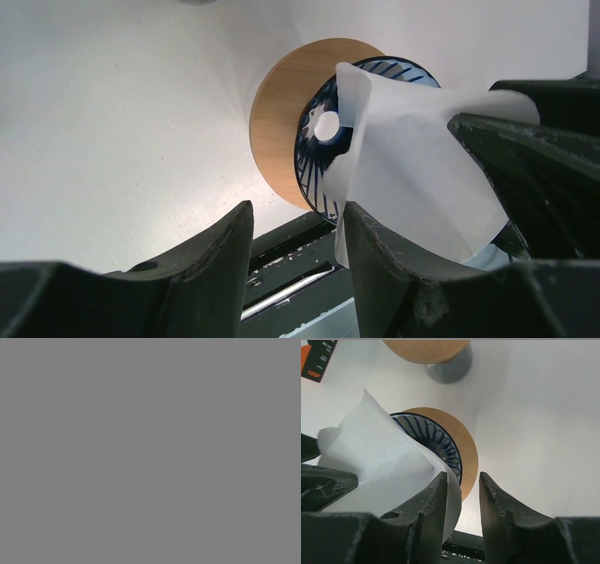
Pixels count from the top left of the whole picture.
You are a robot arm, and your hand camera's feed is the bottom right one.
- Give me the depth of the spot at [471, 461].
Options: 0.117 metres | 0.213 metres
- 0.213 metres
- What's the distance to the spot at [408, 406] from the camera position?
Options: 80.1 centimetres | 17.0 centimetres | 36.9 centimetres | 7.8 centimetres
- 36.9 centimetres
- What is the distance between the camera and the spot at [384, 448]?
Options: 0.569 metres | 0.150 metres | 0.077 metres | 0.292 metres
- 0.150 metres
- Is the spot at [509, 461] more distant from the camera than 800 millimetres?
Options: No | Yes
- No
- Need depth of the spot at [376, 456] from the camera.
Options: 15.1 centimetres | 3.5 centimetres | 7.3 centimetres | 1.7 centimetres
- 15.1 centimetres
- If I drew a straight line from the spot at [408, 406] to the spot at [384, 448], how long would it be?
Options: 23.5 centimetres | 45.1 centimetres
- 23.5 centimetres
